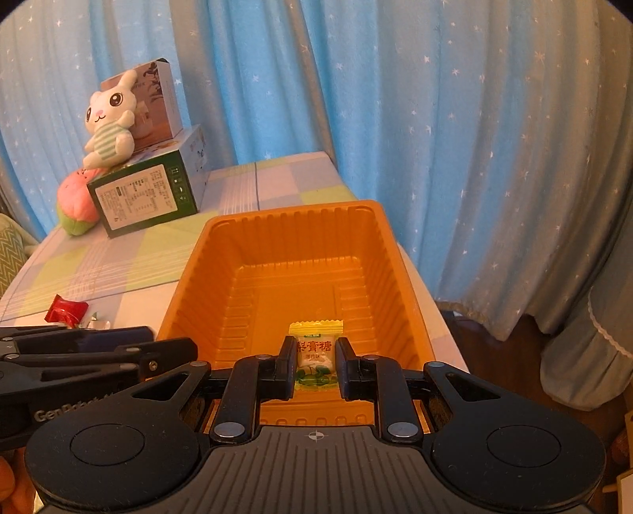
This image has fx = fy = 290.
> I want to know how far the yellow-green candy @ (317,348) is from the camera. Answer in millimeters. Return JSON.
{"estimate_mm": 135}
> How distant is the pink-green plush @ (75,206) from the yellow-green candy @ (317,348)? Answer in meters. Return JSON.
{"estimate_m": 0.618}
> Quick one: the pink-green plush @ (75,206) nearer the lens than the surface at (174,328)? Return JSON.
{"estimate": false}
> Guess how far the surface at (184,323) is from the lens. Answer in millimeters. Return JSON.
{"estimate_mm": 248}
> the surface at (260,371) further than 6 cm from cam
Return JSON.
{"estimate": true}
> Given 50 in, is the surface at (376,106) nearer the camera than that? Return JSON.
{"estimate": true}
